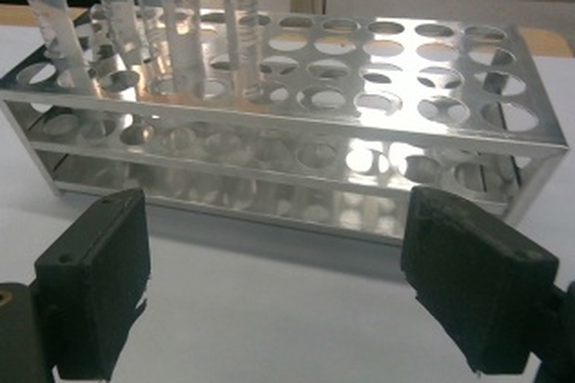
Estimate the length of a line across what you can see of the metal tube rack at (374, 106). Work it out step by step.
Actual size ≈ 24.0 cm
Edge pixels: (5, 111), (563, 139)
Size in pixels = √((563 - 5)² + (139 - 111)²) = 559 px
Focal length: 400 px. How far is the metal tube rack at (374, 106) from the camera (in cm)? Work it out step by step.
Distance = focal length × actual size / size in pixels = 400 × 24.0 / 559 = 17.2 cm
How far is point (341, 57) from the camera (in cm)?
18.3
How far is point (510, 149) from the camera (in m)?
0.139
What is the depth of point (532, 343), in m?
0.072
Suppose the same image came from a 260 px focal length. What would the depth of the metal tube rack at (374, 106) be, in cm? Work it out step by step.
Distance = focal length × actual size / size in pixels = 260 × 24.0 / 559 = 11.2 cm
